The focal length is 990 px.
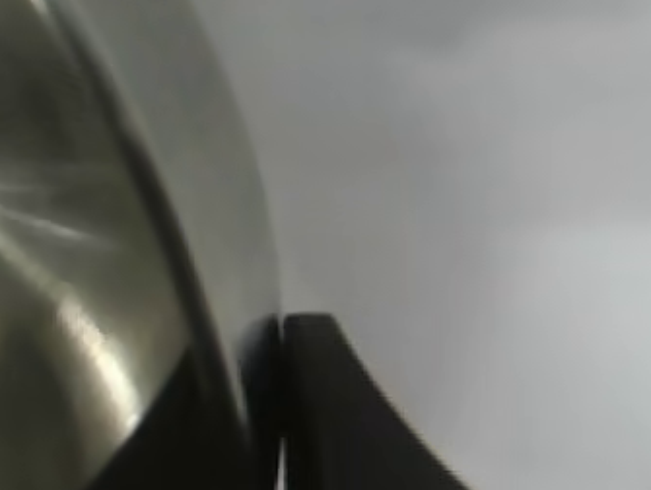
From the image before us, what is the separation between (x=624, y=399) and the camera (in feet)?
0.656

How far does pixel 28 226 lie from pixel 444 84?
8.5 centimetres

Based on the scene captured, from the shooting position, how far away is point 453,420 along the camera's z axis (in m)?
0.216

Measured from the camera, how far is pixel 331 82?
0.208m

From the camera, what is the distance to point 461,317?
210 mm

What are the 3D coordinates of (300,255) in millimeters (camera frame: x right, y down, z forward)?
(-6, 2, 221)

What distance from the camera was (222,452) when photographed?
9.0 centimetres

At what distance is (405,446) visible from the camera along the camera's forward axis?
0.091 metres

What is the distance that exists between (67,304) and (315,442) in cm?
8.8

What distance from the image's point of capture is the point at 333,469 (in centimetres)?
8.7

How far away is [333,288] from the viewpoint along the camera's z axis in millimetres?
221

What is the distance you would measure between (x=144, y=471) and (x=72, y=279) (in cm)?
8.7

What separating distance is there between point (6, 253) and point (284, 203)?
7.0 centimetres

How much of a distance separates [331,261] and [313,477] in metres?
0.130

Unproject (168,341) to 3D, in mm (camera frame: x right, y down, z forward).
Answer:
(-26, 16, 168)

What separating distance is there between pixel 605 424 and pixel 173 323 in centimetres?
8.8

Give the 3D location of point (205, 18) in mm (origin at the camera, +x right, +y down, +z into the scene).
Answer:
(-26, -50, 215)

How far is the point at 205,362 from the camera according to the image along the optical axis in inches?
4.24
